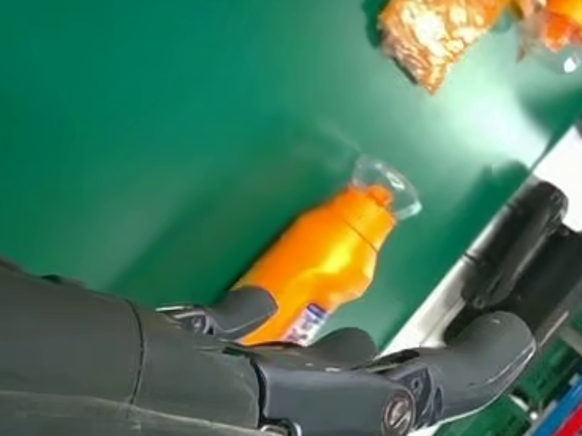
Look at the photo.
Q: Next: the surface at (554,280) or the surface at (111,21), which is closer to the camera? Reply in plain English.
A: The surface at (111,21).
Q: Of the surface at (320,278) and the surface at (35,124), which has the smaller depth? Reply in plain English.
A: The surface at (35,124) is in front.
Q: What's the depth of the surface at (200,288) in this frame? Report lengths in millimeters. Reply in plain English.
A: I'd say 501 mm.
